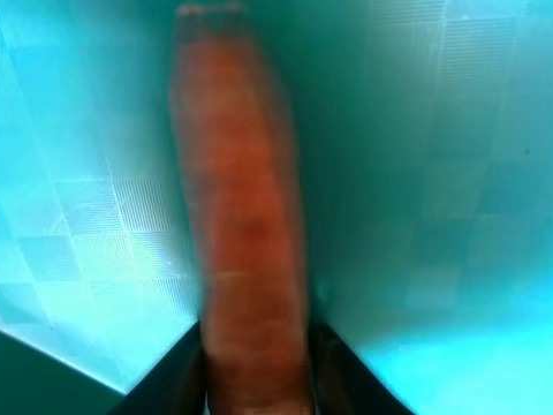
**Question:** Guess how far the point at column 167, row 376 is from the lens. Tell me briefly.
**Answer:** Looks like 6.4 centimeters.

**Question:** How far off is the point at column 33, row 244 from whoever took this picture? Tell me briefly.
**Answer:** Roughly 8.8 centimeters.

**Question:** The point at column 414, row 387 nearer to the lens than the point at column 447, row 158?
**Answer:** no

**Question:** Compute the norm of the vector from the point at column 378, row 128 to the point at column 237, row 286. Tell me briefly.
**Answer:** The distance is about 4.2 centimeters.

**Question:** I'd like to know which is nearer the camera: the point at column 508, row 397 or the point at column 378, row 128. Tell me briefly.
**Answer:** The point at column 378, row 128 is closest.

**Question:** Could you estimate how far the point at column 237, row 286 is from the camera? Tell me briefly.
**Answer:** Looks like 7.4 centimeters.

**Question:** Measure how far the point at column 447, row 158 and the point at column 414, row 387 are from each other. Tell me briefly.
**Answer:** It comes to 7.0 centimeters.

